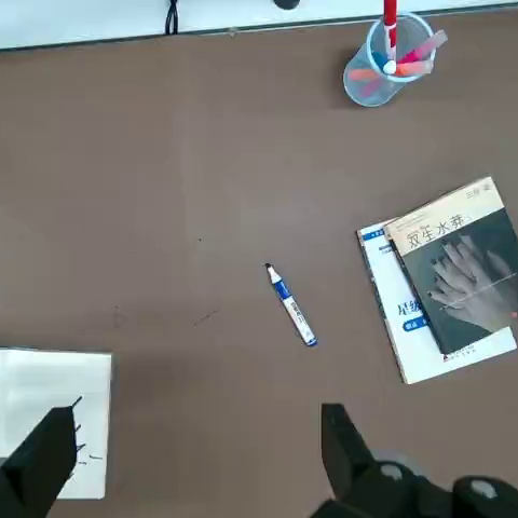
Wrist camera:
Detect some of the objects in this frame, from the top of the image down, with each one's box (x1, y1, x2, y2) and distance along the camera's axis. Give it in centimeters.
1. red and white pen: [383, 0, 397, 73], 51.8 cm
2. blue plastic cup: [343, 13, 436, 107], 54.0 cm
3. pink highlighter: [398, 30, 448, 64], 51.8 cm
4. white and blue book: [358, 221, 517, 384], 61.3 cm
5. blue and white marker: [264, 263, 317, 346], 60.8 cm

